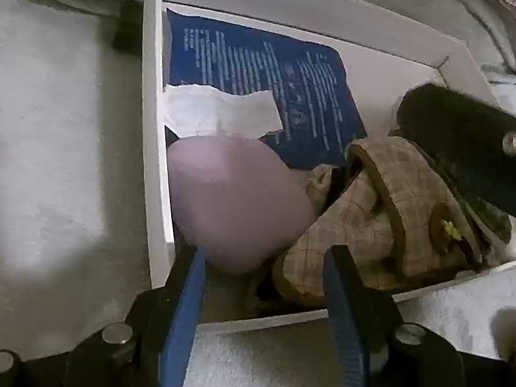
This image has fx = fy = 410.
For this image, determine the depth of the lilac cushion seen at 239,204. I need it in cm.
14.9 cm
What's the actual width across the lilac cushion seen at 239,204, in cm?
5.9 cm
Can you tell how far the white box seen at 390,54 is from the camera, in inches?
12.5 in
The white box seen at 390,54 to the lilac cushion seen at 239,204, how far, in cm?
22.6 cm
